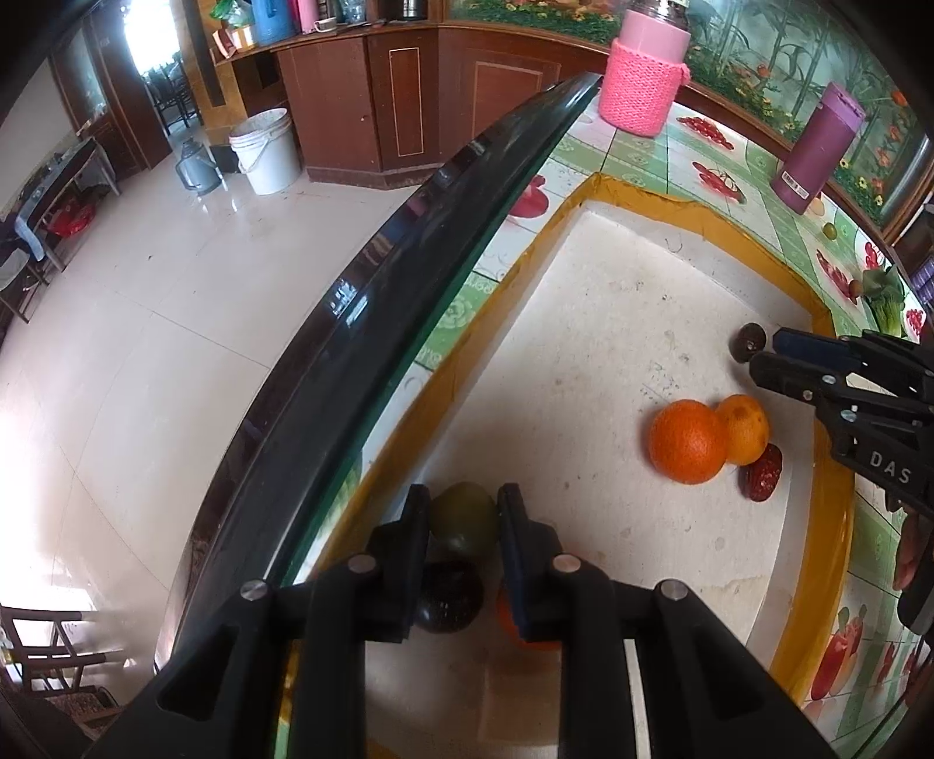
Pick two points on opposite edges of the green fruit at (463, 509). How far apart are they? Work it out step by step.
Physical span ≈ 2.6 cm
Edge pixels: (463, 481), (463, 557)
Span in pixels = 557 − 481 = 76 px
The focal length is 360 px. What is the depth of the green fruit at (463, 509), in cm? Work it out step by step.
Distance = focal length × physical span / span in pixels = 360 × 2.6 / 76 = 12.3 cm
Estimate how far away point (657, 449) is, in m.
0.124
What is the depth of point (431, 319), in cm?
15.9
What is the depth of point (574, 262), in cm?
17.9
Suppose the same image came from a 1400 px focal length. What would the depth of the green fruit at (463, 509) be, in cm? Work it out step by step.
Distance = focal length × physical span / span in pixels = 1400 × 2.6 / 76 = 47.9 cm
